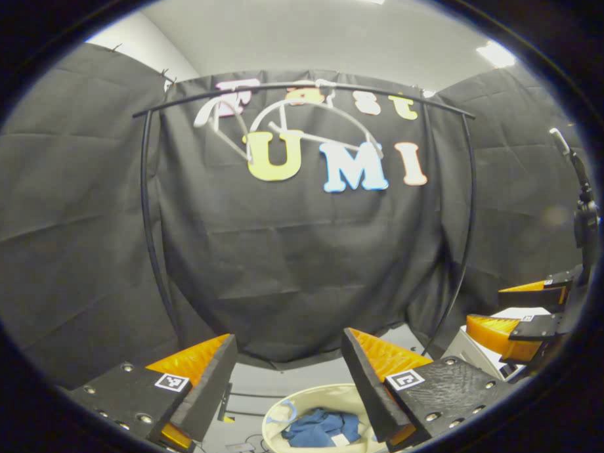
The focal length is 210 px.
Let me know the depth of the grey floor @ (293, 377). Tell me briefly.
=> Looks like 853 millimetres.
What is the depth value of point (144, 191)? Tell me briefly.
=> It's 409 millimetres away.
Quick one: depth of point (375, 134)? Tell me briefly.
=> Depth: 1006 millimetres.
